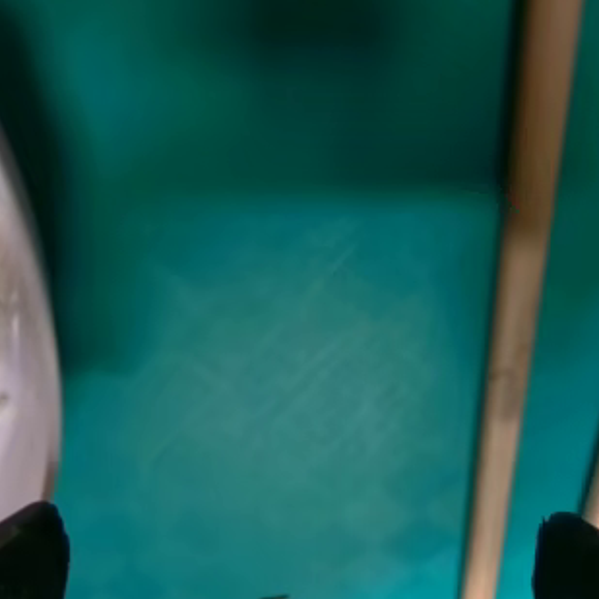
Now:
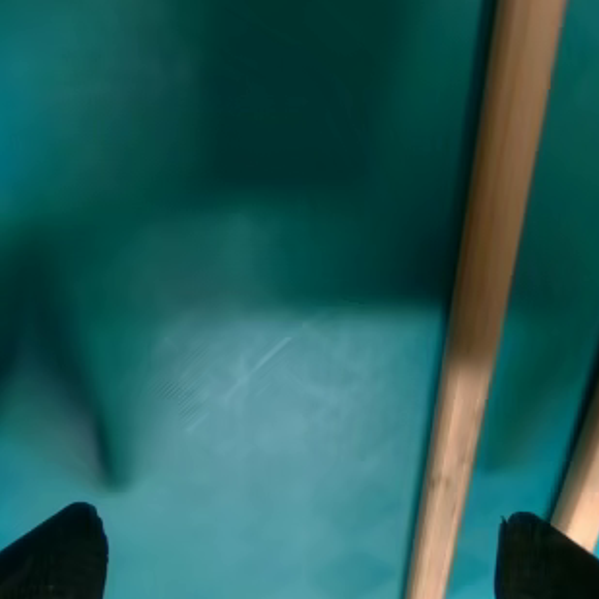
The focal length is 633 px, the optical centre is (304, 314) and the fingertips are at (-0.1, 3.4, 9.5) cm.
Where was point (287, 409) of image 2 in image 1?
[356, 310]
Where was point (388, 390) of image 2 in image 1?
[453, 279]
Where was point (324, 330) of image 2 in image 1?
[386, 223]
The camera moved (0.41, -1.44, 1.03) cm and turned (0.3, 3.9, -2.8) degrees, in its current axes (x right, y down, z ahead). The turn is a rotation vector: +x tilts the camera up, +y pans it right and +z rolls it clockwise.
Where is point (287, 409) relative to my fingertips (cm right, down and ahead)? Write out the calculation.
In image 1: (356, 310)
Lens distortion: small
Corrected for the turn = (356, 310) rotated by (-0.3, -3.9, 2.8) degrees = (313, 315)
Disparity in y = 315 - 409 = -94 px
Pixels from centre = 315 - 314 = 1 px
Depth = (focal length * move down - pixels from centre * move ahead) / disparity = (633 * (-1.44) - 1 * 1.03) / (-94) = (-911.52 - 1.03) / (-94) = -912.55 / (-94) = 9.7 cm
Right of the camera = (x - centre x) * depth / focal length = (287 - 304) * 9.7 / 633 = -0.3 cm
Down from the camera = (y - centre y) * depth / focal length = (409 - 314) * 9.7 / 633 = 1.5 cm
From the fingertips = (right, down, depth) - fingertips = (-0.3, 1.5, 9.7) - (-0.1, 3.4, 9.5) = (-0.2, -1.9, 0.2) cm
Between the fingers? maybe
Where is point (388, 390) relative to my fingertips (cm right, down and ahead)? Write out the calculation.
In image 1: (453, 279)
Lens distortion: small
Corrected for the turn = (453, 279) rotated by (-0.3, -3.9, 2.8) degrees = (410, 289)
Disparity in y = 289 - 390 = -101 px
Pixels from centre = 289 - 314 = -25 px
Depth = (focal length * move down - pixels from centre * move ahead) / disparity = (633 * (-1.44) - (-25) * 1.03) / (-101) = (-911.52 - (-25.75)) / (-101) = -885.77 / (-101) = 8.8 cm
Right of the camera = (x - centre x) * depth / focal length = (388 - 304) * 8.8 / 633 = 1.2 cm
Down from the camera = (y - centre y) * depth / focal length = (390 - 314) * 8.8 / 633 = 1.1 cm
From the fingertips = (right, down, depth) - fingertips = (1.2, 1.1, 8.8) - (-0.1, 3.4, 9.5) = (1.3, -2.3, -0.7) cm
Between the fingers? no
